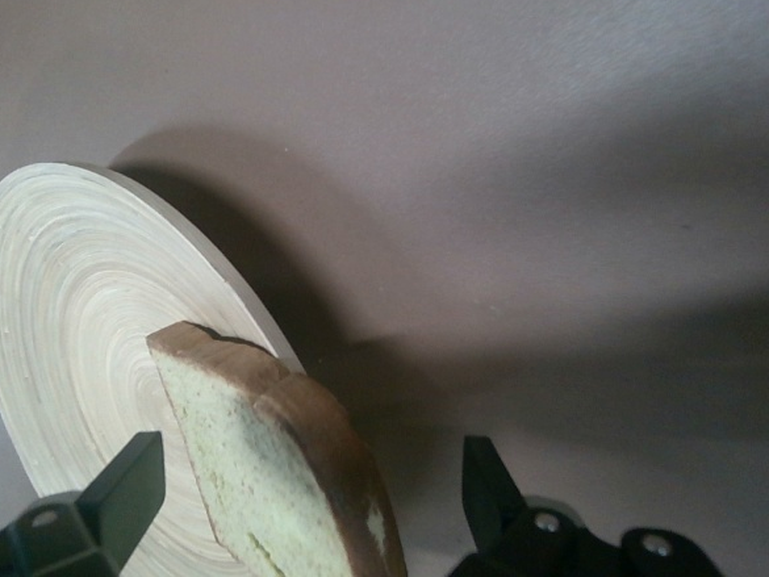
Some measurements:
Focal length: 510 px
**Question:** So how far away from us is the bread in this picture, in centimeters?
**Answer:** 16.4 centimetres

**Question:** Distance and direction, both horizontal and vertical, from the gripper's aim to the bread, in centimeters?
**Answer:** left: 1.0 centimetres; down: 1.0 centimetres

